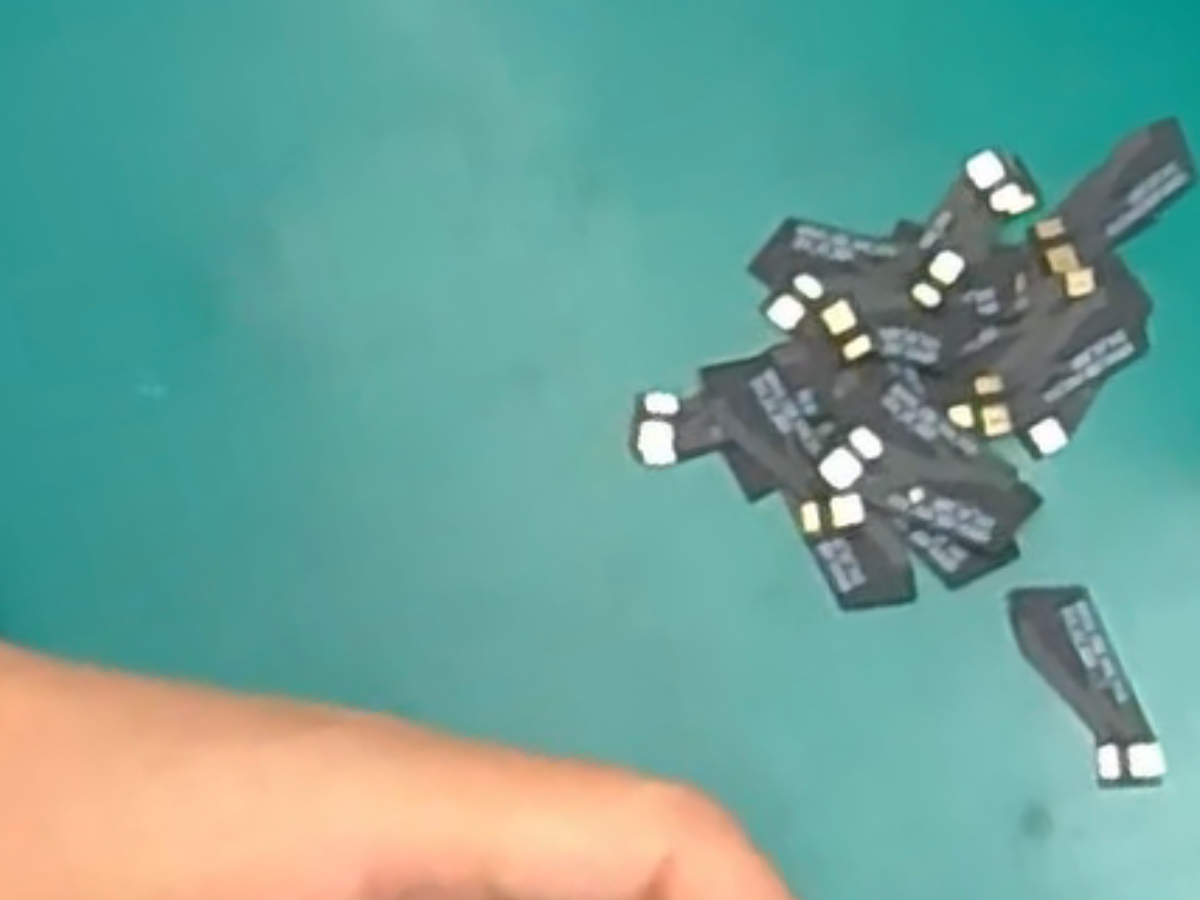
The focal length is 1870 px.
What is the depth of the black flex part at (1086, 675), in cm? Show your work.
Edges: (1036, 586), (1130, 789)
Real size ≈ 3.8 cm
Apparent size = √((1130 - 1036)² + (789 - 586)²) = 224 px
Distance = focal length × real size / apparent size = 1870 × 3.8 / 224 = 31.7 cm
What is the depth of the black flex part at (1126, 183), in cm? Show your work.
Edges: (1046, 248), (1180, 126)
Real size ≈ 3.3 cm
Apparent size = √((1180 - 1046)² + (248 - 126)²) = 181 px
Distance = focal length × real size / apparent size = 1870 × 3.3 / 181 = 34.1 cm
